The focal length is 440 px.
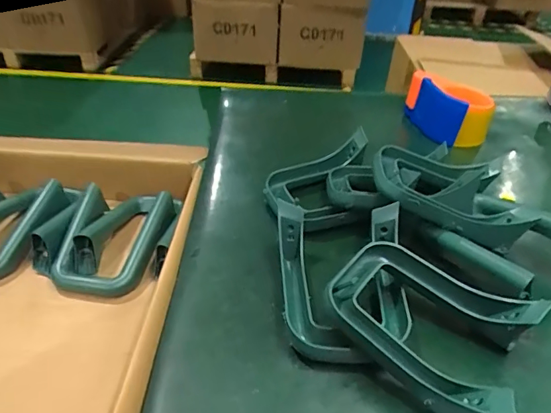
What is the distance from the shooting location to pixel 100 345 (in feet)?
1.551

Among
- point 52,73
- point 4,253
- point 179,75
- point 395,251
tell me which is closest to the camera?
point 395,251

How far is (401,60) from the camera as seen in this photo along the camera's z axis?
3.675ft

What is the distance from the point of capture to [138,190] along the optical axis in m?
0.703

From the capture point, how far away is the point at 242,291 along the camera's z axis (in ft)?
1.478

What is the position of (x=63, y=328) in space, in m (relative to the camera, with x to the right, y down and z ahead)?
(-0.230, 0.133, 0.483)

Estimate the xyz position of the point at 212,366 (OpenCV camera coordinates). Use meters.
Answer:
(-0.054, 0.138, 0.382)

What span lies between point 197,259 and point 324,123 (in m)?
0.462

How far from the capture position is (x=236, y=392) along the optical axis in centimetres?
36.4

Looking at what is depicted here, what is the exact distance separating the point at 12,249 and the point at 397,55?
97.1 cm

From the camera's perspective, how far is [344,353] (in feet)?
1.233

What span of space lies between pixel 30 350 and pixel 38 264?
0.395 feet

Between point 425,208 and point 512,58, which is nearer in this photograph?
point 425,208

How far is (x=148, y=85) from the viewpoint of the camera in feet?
8.904

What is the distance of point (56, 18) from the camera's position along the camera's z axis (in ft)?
7.319

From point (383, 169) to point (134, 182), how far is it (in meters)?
0.379

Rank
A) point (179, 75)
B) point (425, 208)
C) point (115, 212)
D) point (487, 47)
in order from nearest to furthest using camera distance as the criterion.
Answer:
1. point (425, 208)
2. point (115, 212)
3. point (487, 47)
4. point (179, 75)

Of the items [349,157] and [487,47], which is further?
[487,47]

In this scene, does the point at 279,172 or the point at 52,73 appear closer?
the point at 279,172

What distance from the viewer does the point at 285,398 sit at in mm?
362

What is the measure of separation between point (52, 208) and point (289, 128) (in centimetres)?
41.3

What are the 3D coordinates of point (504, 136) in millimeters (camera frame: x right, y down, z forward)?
(375, -114, 727)

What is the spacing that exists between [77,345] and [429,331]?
1.173 ft
